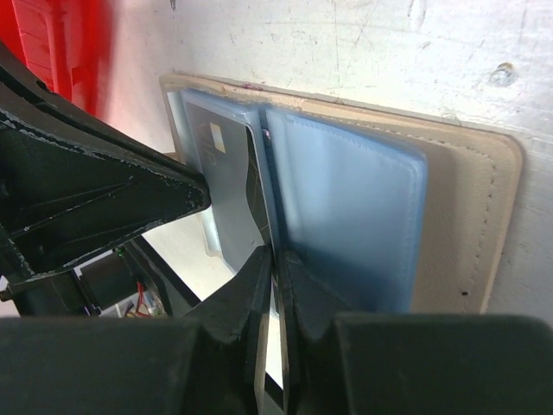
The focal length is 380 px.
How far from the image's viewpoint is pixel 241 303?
8.7 centimetres

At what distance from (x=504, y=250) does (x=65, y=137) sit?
0.142m

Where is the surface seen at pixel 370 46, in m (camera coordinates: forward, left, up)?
(0.086, -0.022, 0.037)

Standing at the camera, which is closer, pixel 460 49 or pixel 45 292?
pixel 460 49

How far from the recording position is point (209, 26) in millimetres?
137

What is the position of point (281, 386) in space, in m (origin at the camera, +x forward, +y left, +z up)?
(0.251, -0.003, -0.121)

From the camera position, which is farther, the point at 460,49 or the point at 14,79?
the point at 14,79

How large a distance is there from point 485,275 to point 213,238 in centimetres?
14.8

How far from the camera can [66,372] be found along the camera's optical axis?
3.1cm

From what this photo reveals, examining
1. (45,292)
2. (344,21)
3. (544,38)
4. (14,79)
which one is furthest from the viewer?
(45,292)

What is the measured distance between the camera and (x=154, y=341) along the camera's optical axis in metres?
0.033

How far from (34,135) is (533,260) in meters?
0.150

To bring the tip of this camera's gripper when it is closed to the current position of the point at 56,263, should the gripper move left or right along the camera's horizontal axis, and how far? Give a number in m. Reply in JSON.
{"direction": "left", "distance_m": 0.090}

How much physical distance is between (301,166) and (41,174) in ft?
0.333

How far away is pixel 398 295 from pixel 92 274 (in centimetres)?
45.2

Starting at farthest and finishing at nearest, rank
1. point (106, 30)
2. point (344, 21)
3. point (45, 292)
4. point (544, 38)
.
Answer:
point (45, 292)
point (106, 30)
point (344, 21)
point (544, 38)

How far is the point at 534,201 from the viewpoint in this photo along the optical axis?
70mm

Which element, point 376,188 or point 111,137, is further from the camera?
point 111,137

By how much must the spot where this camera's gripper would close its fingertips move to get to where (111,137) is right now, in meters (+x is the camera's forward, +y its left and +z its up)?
(0.008, 0.068, 0.048)

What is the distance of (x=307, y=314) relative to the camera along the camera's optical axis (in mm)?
79

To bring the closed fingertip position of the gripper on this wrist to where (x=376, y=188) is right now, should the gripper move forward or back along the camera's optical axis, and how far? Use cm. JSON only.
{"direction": "back", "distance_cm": 5.7}

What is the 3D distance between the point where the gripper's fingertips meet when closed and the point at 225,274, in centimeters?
10.1

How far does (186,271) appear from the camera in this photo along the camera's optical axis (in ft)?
1.069

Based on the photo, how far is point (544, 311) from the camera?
3.05 inches

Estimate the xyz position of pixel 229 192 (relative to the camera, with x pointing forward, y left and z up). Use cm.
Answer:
(16.2, 2.0, 0.7)

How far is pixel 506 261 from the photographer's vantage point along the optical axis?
8.0 centimetres

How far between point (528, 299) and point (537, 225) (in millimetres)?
18
